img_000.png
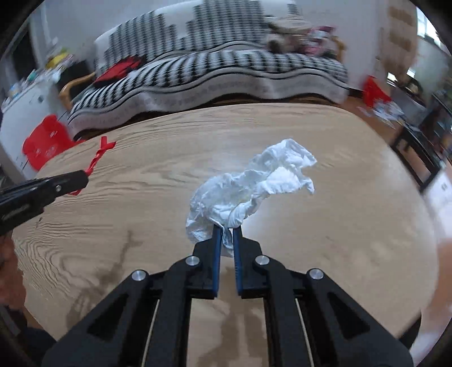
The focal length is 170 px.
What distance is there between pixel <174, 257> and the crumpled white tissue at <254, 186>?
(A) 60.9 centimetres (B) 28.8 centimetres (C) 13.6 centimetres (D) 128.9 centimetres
(C) 13.6 centimetres
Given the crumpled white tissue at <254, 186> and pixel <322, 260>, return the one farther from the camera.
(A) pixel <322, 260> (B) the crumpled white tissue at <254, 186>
(A) pixel <322, 260>
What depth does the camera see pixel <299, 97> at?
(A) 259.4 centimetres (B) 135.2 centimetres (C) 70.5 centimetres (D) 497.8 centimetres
(C) 70.5 centimetres
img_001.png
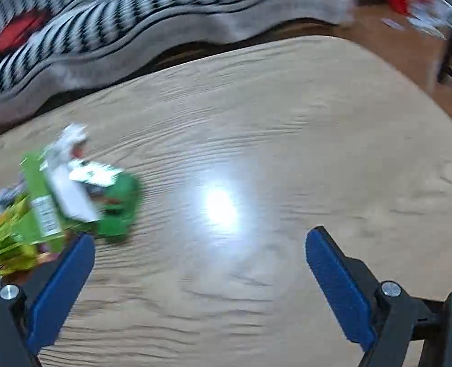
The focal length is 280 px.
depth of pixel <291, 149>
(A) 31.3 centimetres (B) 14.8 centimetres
(A) 31.3 centimetres
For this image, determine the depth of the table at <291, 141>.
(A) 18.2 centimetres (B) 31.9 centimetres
(B) 31.9 centimetres
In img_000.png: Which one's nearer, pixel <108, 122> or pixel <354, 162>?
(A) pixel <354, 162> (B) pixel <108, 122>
(A) pixel <354, 162>
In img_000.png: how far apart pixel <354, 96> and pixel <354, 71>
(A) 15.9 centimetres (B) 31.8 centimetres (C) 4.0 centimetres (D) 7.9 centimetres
(B) 31.8 centimetres
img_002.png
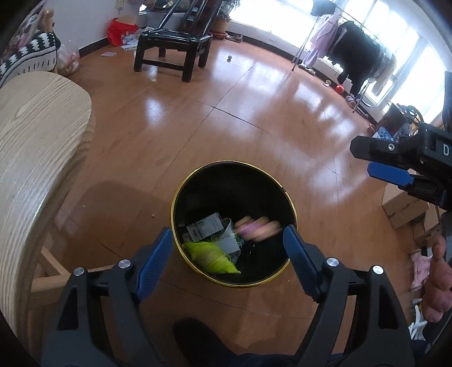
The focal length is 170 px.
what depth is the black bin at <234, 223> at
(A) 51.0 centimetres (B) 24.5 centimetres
(A) 51.0 centimetres
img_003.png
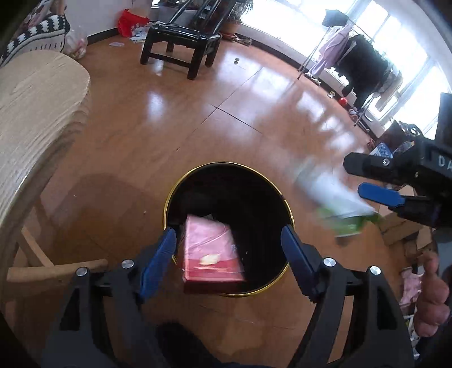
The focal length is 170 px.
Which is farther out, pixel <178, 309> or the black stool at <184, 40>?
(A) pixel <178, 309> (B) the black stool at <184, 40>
(B) the black stool at <184, 40>
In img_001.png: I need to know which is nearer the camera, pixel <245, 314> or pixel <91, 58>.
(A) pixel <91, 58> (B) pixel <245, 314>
(B) pixel <245, 314>
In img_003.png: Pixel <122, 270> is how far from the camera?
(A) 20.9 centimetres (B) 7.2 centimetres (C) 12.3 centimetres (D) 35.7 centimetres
(B) 7.2 centimetres
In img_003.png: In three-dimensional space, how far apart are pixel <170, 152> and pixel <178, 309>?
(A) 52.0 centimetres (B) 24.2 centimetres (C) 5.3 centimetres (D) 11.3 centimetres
(A) 52.0 centimetres
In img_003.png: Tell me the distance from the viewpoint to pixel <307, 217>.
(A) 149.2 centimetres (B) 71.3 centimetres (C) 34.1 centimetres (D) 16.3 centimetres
(B) 71.3 centimetres
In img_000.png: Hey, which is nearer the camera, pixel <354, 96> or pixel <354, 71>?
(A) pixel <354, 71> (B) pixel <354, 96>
(A) pixel <354, 71>
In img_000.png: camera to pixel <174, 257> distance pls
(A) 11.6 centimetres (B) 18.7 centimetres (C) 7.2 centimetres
(B) 18.7 centimetres
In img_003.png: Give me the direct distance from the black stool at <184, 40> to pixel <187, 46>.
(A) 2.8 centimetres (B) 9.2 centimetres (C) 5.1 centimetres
(C) 5.1 centimetres
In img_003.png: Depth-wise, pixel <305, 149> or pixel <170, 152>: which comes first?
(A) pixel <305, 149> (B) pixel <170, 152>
(B) pixel <170, 152>
